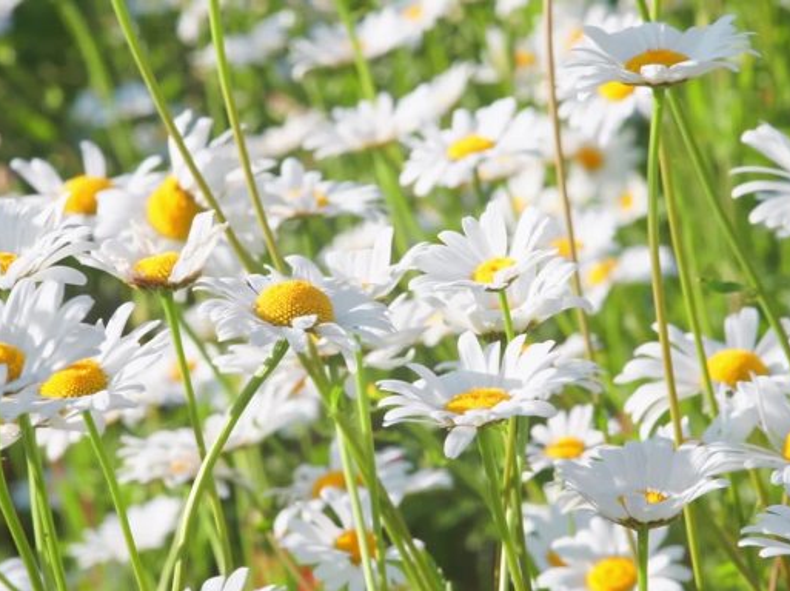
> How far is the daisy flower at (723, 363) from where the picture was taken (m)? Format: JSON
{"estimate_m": 0.541}
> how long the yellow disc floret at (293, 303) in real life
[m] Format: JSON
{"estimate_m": 0.016}
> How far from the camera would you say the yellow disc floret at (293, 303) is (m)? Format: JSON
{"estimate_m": 0.452}
